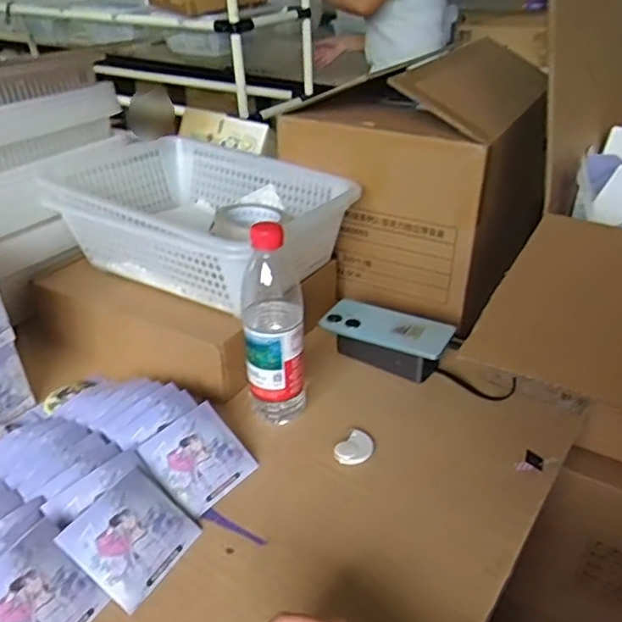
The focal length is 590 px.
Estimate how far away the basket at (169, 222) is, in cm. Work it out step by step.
Opposite edges: (37, 177), (331, 258)
Physical span across the line of sight ≈ 40.6 cm
Span in the image = √((331 − 37)² + (258 − 177)²) = 305 px
Depth = focal length × physical span ÷ span in the image = 590 × 40.6 ÷ 305 = 78.5 cm
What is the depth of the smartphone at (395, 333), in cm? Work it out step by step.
Opposite edges: (327, 312), (447, 345)
Physical span across the line of sight ≈ 15.5 cm
Span in the image = √((447 − 327)² + (345 − 312)²) = 124 px
Depth = focal length × physical span ÷ span in the image = 590 × 15.5 ÷ 124 = 73.8 cm
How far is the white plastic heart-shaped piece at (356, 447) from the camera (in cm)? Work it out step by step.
Opposite edges: (339, 464), (369, 434)
Physical span across the line of sight ≈ 4.6 cm
Span in the image = √((369 − 339)² + (464 − 434)²) = 42 px
Depth = focal length × physical span ÷ span in the image = 590 × 4.6 ÷ 42 = 64.6 cm
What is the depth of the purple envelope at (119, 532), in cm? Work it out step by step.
Opposite edges: (90, 577), (170, 497)
Physical span across the line of sight ≈ 9.7 cm
Span in the image = √((170 − 90)² + (577 − 497)²) = 113 px
Depth = focal length × physical span ÷ span in the image = 590 × 9.7 ÷ 113 = 50.6 cm
